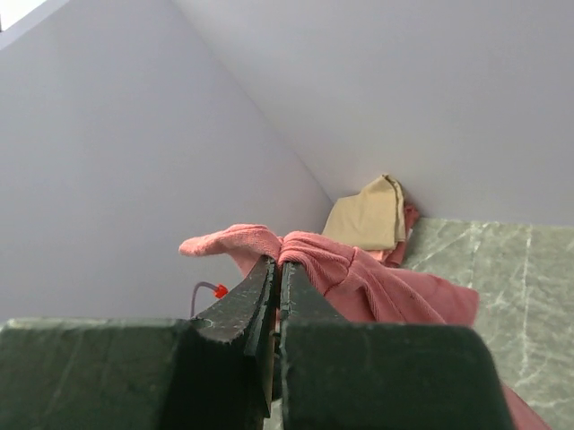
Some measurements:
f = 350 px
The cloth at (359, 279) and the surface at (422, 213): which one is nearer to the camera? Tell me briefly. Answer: The cloth at (359, 279) is nearer the lens.
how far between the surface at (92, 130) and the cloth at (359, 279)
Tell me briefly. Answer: My estimate is 76.9 centimetres.
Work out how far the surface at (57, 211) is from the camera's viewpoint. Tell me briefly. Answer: Around 70.2 centimetres.
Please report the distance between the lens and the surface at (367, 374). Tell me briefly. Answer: Approximately 3.1 centimetres.
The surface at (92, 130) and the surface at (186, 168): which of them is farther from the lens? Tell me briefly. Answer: Looks like the surface at (186, 168).
